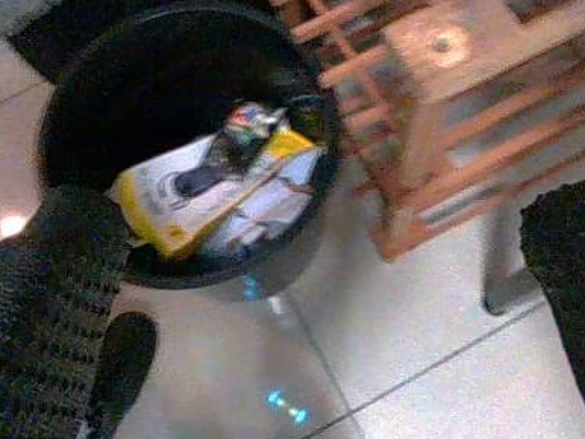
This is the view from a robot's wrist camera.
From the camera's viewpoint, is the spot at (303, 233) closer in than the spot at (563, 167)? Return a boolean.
true
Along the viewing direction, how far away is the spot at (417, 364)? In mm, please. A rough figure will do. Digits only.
653
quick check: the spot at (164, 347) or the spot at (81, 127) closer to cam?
spot at (81, 127)
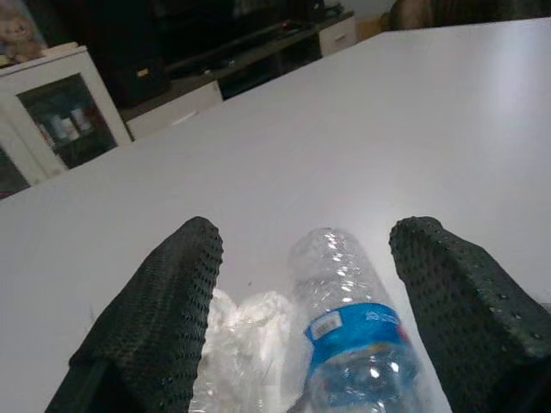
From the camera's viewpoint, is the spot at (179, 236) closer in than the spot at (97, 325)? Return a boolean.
false
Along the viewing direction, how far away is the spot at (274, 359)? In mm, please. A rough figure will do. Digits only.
176
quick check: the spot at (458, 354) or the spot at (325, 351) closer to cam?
spot at (458, 354)
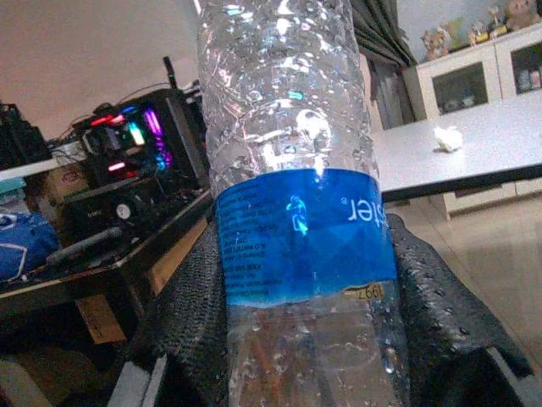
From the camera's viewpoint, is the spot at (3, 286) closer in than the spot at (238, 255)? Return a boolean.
false
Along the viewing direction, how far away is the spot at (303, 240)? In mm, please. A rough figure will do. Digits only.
64
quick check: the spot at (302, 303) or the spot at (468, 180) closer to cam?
spot at (302, 303)
